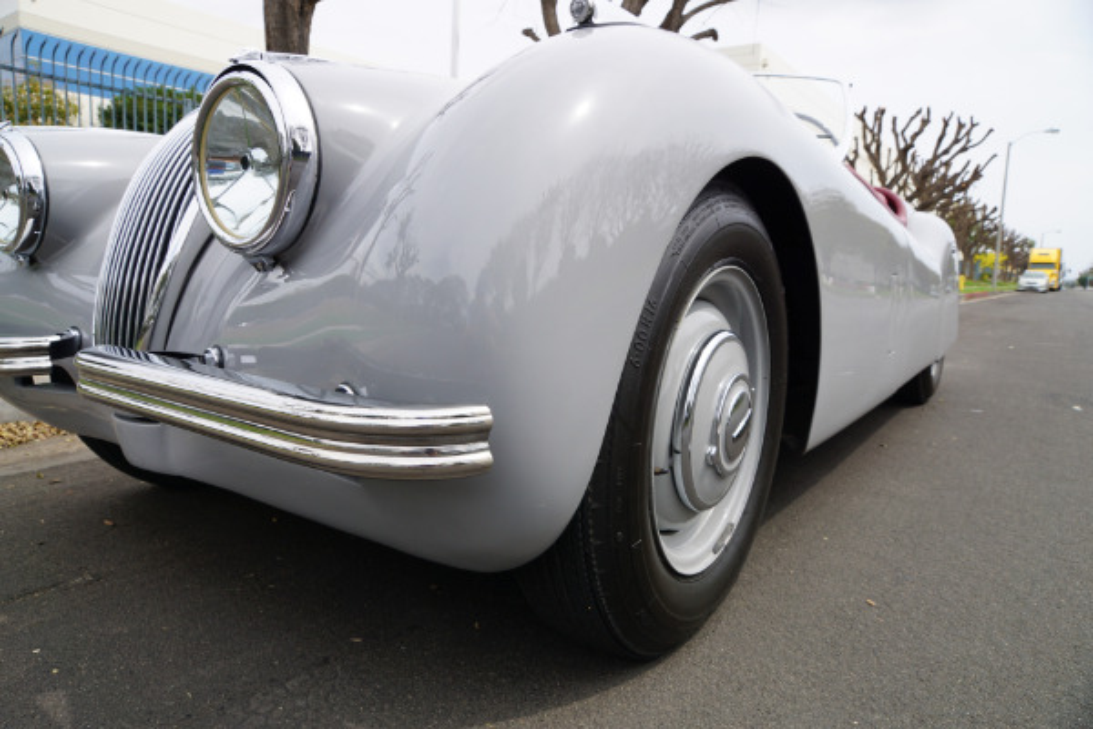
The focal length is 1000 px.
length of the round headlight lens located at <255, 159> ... 0.25 m
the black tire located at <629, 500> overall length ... 0.63 m
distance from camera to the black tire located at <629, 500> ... 1.27 m
